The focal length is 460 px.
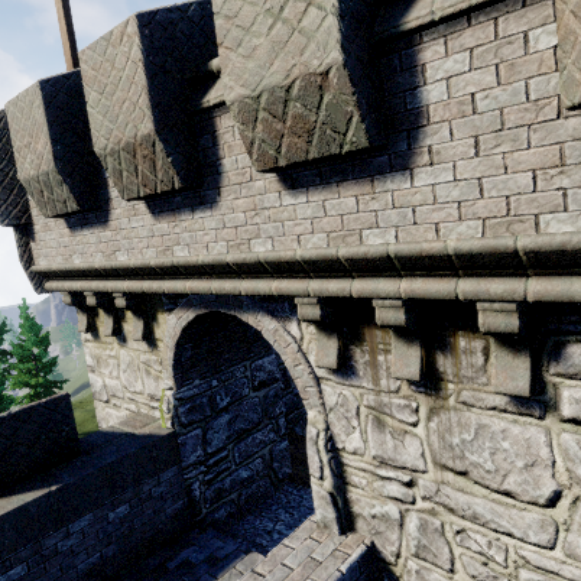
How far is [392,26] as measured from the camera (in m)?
3.37

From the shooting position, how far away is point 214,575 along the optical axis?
22.2 feet

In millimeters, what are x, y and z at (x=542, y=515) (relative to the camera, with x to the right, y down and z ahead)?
(2217, 1960, 3894)

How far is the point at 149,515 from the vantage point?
741 cm

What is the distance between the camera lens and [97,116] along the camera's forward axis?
573cm

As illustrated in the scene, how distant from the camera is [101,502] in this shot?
22.6 feet

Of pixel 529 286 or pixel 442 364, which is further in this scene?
pixel 442 364

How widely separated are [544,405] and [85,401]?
6024 cm

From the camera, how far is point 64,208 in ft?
24.2

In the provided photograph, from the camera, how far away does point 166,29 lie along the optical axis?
16.7 feet

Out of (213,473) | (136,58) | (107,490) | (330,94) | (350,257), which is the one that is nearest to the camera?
(330,94)

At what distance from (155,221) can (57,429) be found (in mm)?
3354

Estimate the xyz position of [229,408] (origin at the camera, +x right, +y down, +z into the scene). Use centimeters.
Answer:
(-103, 205, 840)

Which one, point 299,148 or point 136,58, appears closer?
point 299,148

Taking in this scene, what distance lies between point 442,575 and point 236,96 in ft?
17.0

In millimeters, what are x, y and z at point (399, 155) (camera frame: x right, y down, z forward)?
(898, -1105, 3643)

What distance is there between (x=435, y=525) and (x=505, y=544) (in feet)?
2.35

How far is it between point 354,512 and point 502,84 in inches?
188

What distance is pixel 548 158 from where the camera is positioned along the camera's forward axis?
9.47 ft

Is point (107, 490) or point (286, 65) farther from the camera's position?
point (107, 490)

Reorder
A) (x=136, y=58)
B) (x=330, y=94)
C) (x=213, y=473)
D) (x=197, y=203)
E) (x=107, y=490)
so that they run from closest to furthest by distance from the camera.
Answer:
(x=330, y=94)
(x=136, y=58)
(x=197, y=203)
(x=107, y=490)
(x=213, y=473)

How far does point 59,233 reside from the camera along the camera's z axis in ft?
27.5

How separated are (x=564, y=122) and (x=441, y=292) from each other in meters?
1.53
